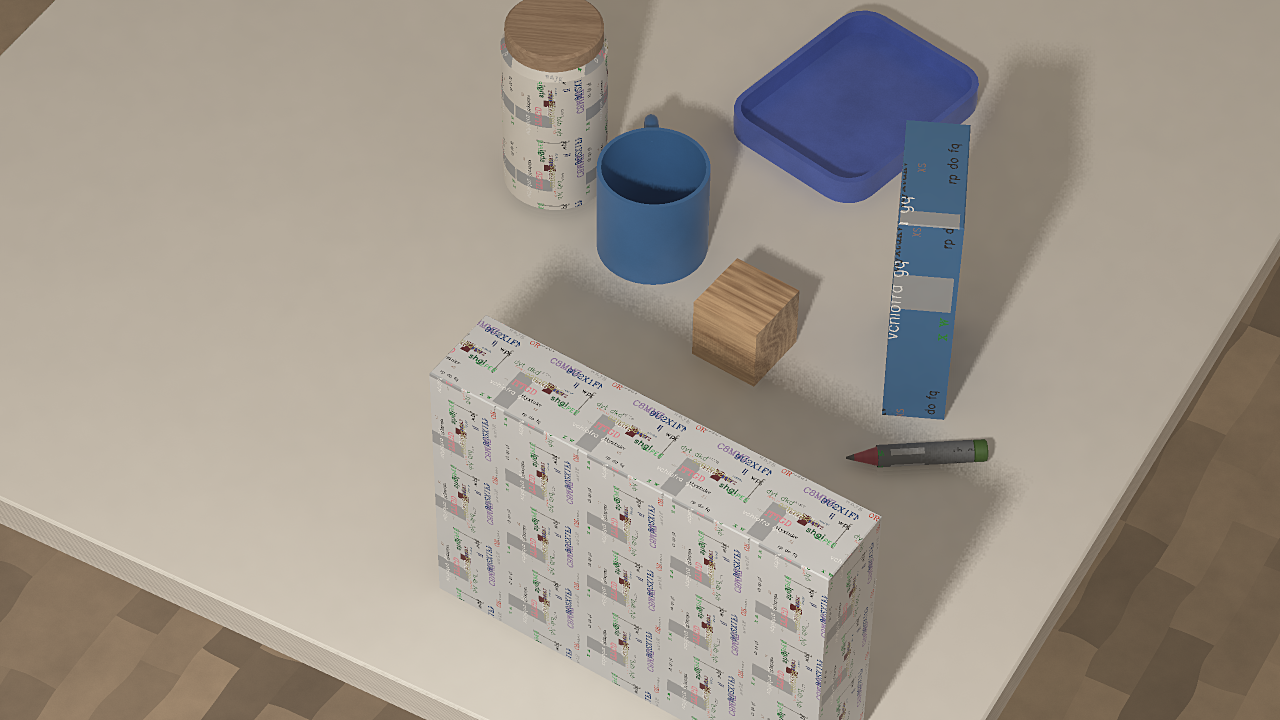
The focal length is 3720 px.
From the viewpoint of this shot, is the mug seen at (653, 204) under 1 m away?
Nope
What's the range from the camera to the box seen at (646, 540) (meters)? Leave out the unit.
2.24
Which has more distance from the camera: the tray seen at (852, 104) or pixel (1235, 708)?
pixel (1235, 708)
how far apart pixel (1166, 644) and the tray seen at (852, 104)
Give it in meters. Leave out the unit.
0.96
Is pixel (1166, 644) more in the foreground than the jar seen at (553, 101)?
Nope
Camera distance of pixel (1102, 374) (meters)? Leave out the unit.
2.54
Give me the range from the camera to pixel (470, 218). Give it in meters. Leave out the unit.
2.64
